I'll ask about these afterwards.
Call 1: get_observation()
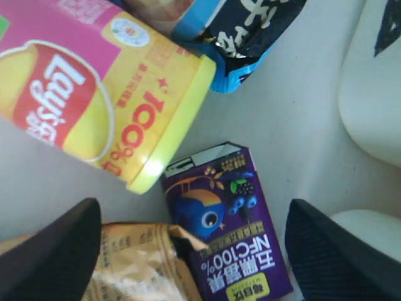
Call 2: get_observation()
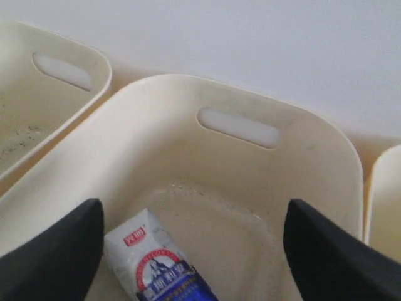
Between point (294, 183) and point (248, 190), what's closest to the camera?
Point (294, 183), by the look of it.
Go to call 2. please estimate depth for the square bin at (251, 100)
Approximately 25.0 cm.
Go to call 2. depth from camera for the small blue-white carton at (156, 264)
Depth: 23.0 cm.
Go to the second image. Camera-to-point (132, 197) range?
It's about 31.4 cm away.
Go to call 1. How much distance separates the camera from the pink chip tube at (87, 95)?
The camera is 11.0 cm from the pink chip tube at (87, 95).
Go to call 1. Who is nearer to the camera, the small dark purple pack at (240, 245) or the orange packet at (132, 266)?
Closer: the orange packet
